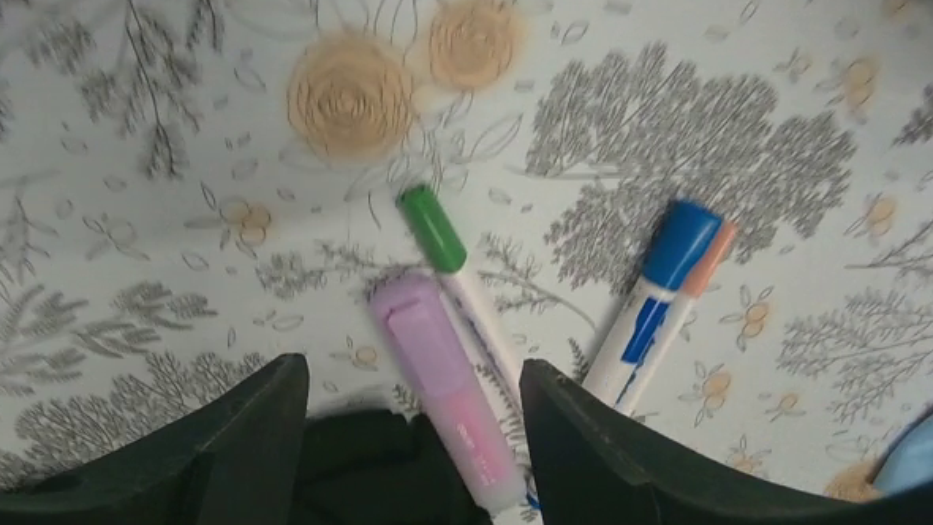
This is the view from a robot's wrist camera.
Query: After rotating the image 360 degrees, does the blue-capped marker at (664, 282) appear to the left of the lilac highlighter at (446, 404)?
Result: No.
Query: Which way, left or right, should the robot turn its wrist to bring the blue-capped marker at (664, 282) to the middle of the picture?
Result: Right.
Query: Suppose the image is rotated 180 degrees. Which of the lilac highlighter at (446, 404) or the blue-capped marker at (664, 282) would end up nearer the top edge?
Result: The lilac highlighter.
